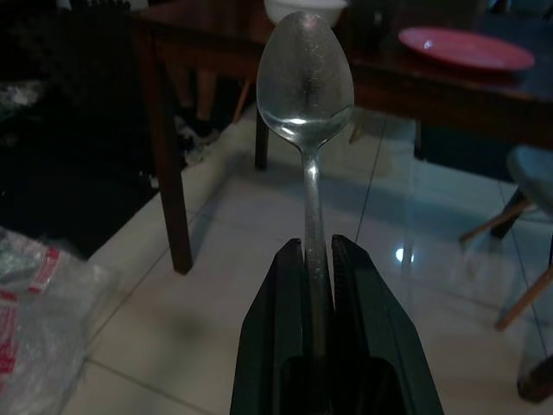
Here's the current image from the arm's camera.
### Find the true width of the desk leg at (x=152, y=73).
5.1 cm

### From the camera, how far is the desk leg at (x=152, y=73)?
62.6 cm

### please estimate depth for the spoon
12.8 cm

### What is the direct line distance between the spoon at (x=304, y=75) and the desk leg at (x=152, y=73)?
58.1 cm

